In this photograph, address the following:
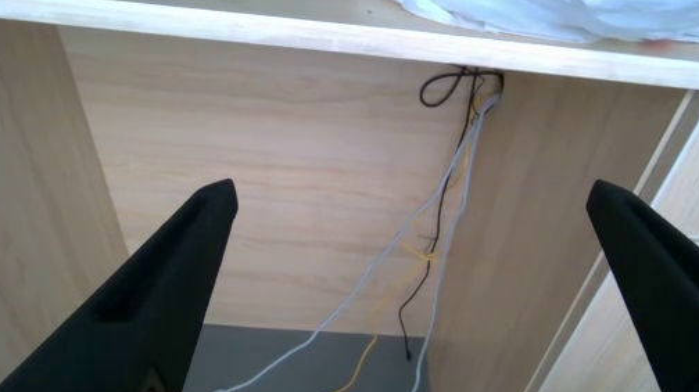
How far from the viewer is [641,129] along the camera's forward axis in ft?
1.207

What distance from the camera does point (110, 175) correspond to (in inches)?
36.72

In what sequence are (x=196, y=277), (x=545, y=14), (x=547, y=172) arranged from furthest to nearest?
(x=547, y=172)
(x=545, y=14)
(x=196, y=277)

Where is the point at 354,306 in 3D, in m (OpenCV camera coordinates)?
(0.009, 0.274, 1.102)

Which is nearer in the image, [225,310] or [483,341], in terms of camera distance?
[483,341]

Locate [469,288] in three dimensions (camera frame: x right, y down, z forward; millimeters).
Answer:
(215, 170, 803)

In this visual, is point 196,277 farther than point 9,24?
No

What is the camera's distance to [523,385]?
554mm

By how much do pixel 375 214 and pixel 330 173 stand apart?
0.131m

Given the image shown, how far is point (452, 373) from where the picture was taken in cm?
86.8

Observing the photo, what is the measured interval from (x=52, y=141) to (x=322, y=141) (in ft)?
1.465

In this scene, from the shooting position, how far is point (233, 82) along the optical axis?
806mm

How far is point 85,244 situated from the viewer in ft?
2.922

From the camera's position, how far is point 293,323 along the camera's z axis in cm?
116.6

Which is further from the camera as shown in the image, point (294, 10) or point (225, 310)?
point (225, 310)

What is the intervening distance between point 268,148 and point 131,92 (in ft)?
0.831

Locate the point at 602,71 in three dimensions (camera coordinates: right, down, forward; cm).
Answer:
(17.0, -8.4, 29.6)

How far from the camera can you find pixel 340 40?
0.296 m

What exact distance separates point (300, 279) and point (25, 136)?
0.589m

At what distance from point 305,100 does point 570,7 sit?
601mm

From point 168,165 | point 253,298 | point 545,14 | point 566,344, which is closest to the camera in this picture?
point 545,14

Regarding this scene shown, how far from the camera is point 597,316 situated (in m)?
0.441

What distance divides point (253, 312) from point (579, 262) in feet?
2.882
